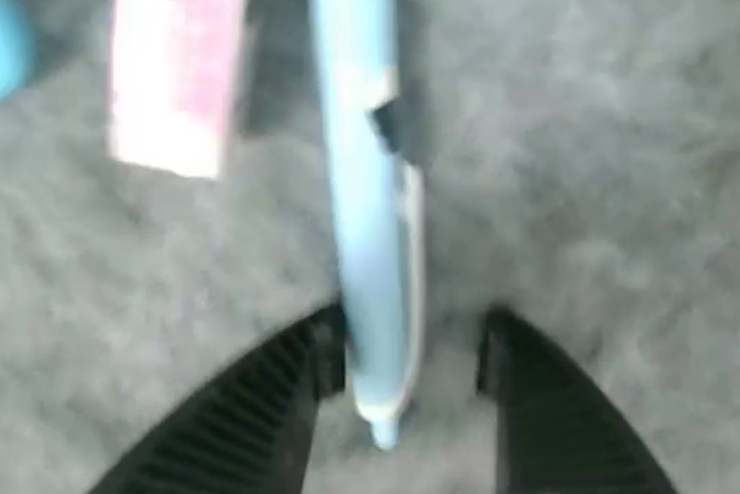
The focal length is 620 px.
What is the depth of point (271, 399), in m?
0.10
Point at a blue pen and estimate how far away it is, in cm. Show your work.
Position in the image: (355, 98)
Endpoints: (328, 172), (411, 163)
Span in pixels = √((411 - 328)² + (172 - 163)²) = 83 px
Real span ≈ 1.4 cm
Distance from the camera = focal length · real span / span in pixels = 620 · 1.4 / 83 = 10.5 cm
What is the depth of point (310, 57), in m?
0.10
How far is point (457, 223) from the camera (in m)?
0.11
